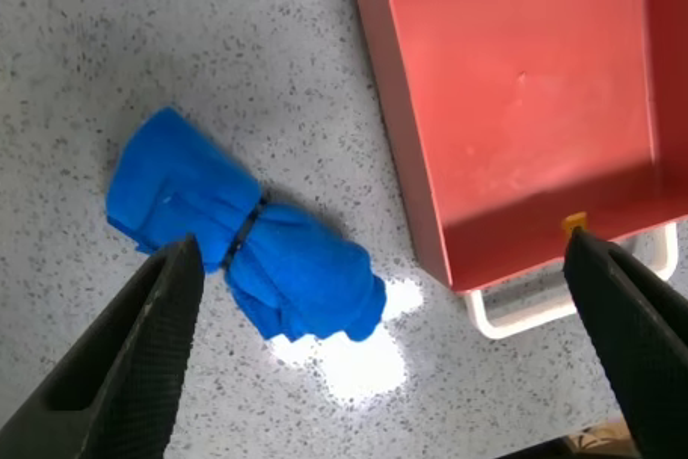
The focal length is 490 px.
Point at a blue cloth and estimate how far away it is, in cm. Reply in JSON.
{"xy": [249, 249], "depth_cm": 26.1}
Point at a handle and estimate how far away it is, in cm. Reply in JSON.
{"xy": [539, 311], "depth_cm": 32.3}
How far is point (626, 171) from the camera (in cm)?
34.7
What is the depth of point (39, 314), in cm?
29.5
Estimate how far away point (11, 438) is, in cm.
6.8
